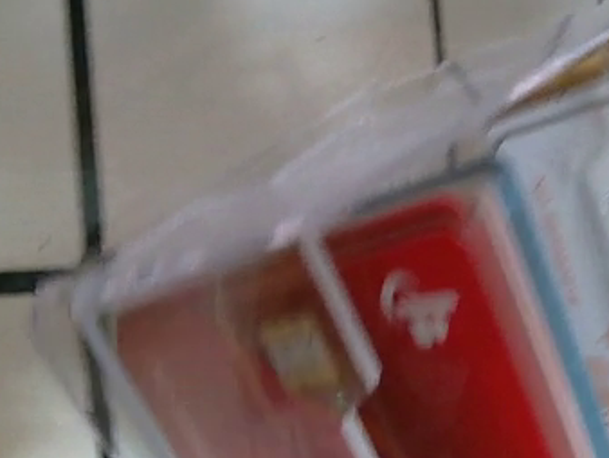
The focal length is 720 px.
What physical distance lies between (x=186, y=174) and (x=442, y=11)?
0.096 m

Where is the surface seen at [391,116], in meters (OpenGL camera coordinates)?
(0.021, 0.026, -0.172)

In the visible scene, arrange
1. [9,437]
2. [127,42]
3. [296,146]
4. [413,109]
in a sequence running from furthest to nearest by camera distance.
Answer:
[413,109] → [296,146] → [127,42] → [9,437]

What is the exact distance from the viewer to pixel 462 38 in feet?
0.643

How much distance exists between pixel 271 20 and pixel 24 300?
7.7 cm

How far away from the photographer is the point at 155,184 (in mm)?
125

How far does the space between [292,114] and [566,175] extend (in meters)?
0.055

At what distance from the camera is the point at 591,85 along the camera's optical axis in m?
0.134

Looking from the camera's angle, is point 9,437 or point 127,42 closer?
point 9,437

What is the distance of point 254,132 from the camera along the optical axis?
5.59 inches

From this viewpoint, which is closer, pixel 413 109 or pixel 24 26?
pixel 24 26

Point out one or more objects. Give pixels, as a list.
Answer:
- red card (435,384)

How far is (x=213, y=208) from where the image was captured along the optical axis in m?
0.133

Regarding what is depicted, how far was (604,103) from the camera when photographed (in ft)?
0.439

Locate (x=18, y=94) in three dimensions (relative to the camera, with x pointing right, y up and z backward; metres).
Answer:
(-0.044, 0.021, -0.110)

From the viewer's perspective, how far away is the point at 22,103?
11.1 centimetres

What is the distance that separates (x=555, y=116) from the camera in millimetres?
136
